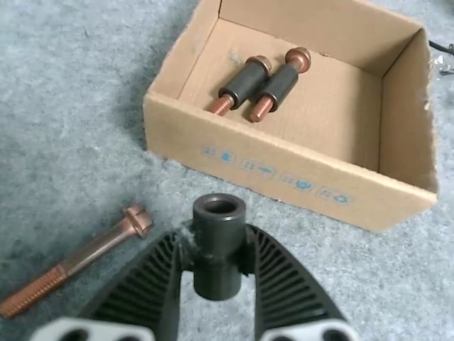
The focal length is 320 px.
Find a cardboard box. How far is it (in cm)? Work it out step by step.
Location: (284, 177)
Opposite edges: (170, 49), (434, 138)
Size in the image = √((434 − 170)² + (138 − 49)²) = 279 px
True size ≈ 15.5 cm
Depth = focal length × true size ÷ size in the image = 320 × 15.5 ÷ 279 = 17.8 cm
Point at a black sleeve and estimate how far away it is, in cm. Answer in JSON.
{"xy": [218, 245], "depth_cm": 10.7}
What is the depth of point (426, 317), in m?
0.180
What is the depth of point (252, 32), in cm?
26.7
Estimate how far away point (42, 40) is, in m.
0.218
